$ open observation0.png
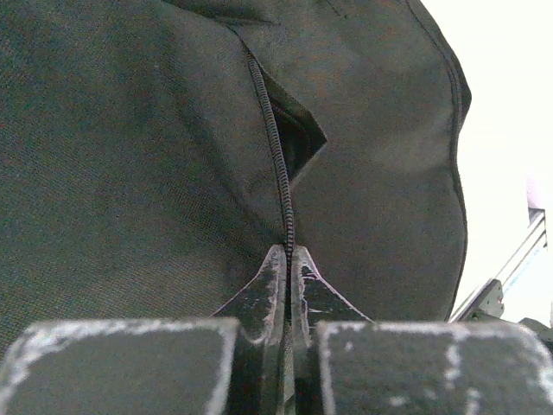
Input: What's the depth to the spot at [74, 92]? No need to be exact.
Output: About 16 centimetres.
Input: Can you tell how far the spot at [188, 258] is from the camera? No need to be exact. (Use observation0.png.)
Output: About 18 centimetres.
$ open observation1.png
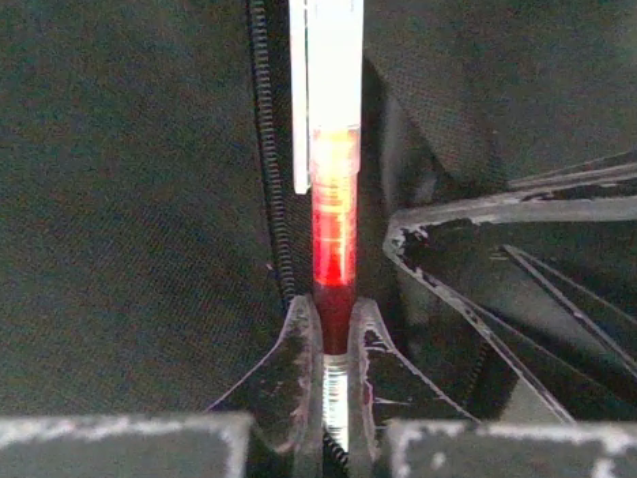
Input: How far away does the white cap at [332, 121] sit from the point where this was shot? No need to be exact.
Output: About 13 centimetres.
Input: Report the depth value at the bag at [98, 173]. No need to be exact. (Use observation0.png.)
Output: About 16 centimetres.
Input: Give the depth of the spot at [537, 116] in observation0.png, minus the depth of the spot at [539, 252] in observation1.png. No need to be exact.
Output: 49 centimetres.
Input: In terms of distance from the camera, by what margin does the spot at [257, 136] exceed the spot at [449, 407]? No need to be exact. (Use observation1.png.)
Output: About 9 centimetres.
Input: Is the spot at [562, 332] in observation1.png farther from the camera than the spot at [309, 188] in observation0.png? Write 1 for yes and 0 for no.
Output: 0
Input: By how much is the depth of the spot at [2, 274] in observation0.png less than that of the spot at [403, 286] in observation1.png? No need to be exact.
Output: 4 centimetres.
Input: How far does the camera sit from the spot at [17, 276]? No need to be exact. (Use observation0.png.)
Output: About 15 centimetres.
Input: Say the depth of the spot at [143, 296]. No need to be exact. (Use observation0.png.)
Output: About 17 centimetres.
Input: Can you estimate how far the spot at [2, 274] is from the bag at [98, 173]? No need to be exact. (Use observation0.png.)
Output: About 5 centimetres.
